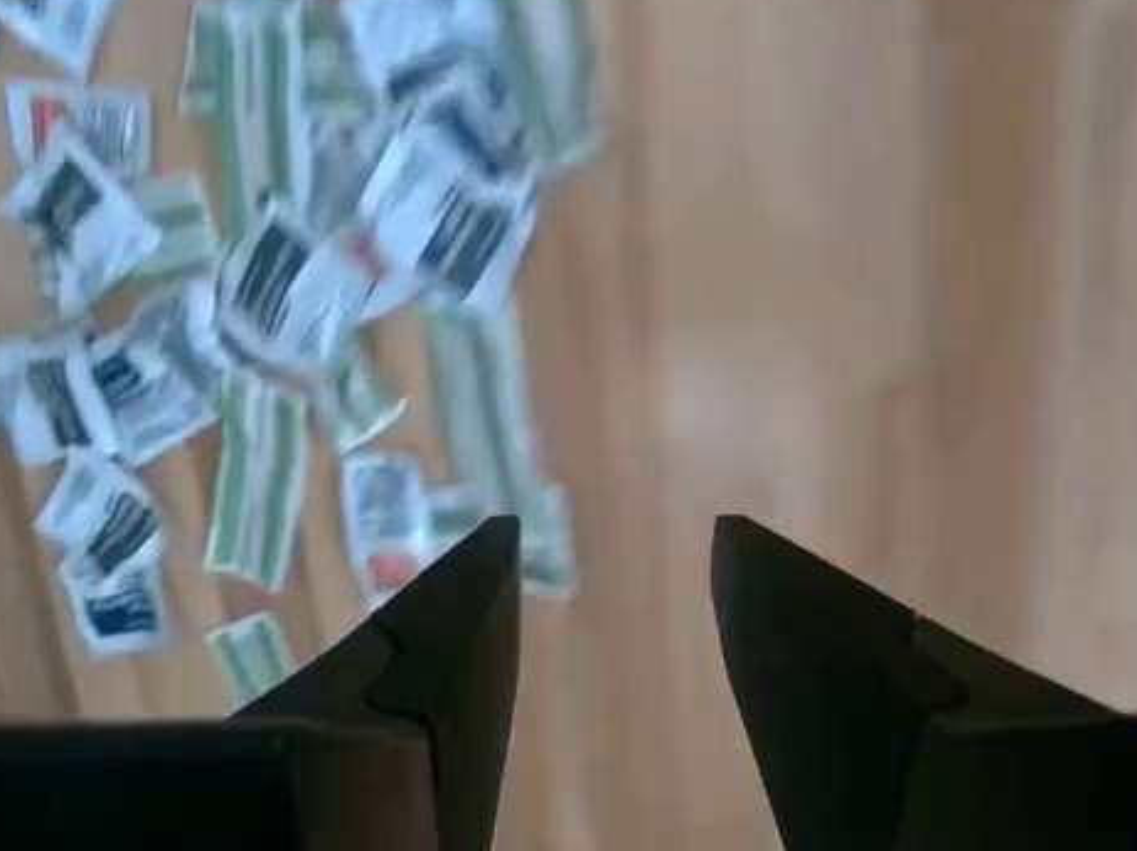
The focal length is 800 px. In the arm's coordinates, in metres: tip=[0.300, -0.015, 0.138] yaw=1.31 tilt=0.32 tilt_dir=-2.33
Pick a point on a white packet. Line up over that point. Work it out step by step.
White packet: pixel (107, 111)
Going straight down, the gripper lands at: (721, 370)
Gap right in the picture ~ -0.219 m
Gap up in the picture ~ 0.087 m
Picture right, in the arm's axes = (cos(yaw), sin(yaw)) = (cos(1.31), sin(1.31)) = (0.258, 0.966)
Picture up, in the arm's axes = (-sin(yaw), cos(yaw)) = (-0.966, 0.258)
Move = gap right * picture right + gap up * picture up = -0.219 * (0.258, 0.966) + 0.087 * (-0.966, 0.258) = (-0.141, -0.189) m
Target = tip + move = (0.300, -0.015) + (-0.141, -0.189) = (0.159, -0.204) m
Distance to move = sqrt((-0.141)**2 + (-0.189)**2) = 0.236 m
Lined up already (within 0.02 m)? 0.236 >= 0.02, so no
